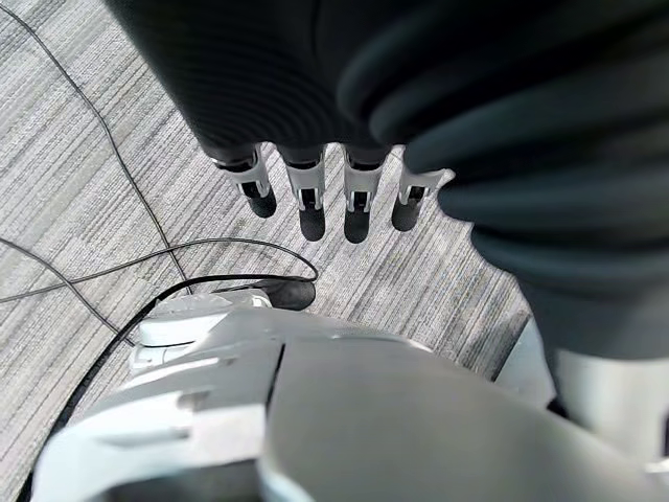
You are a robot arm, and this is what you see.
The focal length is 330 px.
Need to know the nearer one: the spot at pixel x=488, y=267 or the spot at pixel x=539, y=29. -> The nearer one is the spot at pixel x=539, y=29.
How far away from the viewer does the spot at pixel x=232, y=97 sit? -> The camera is 67 millimeters from the spot at pixel x=232, y=97.
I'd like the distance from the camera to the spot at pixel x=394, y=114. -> Estimated at 56 millimeters.
